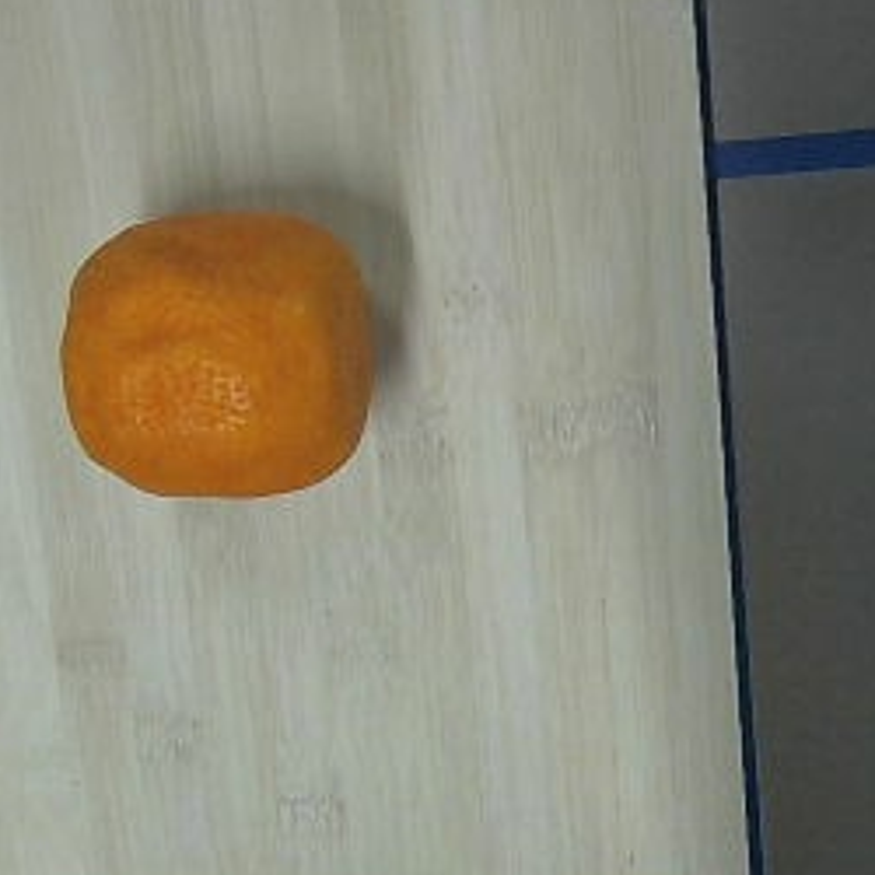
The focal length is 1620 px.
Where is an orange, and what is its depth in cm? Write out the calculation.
Pixel: (218, 330)
Edge pixels: (61, 353), (369, 353)
Size in pixels = 369 - 61 = 308 px
True size: about 7.3 cm
Distance from the camera = focal length * true size / size in pixels = 1620 * 7.3 / 308 = 38.4 cm
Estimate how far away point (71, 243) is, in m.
0.43
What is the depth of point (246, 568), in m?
0.45
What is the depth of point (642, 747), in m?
0.46
